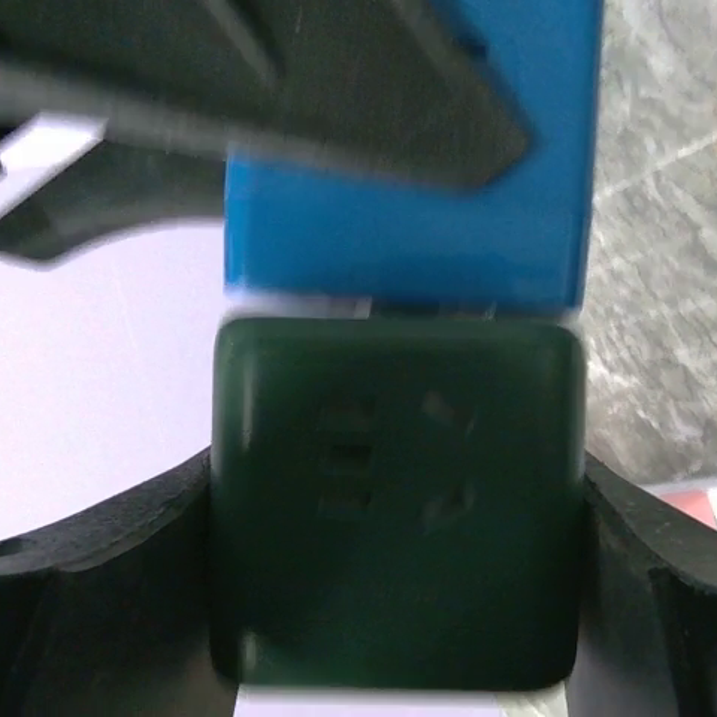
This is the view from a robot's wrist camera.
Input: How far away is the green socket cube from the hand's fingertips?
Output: roughly 5.5 centimetres
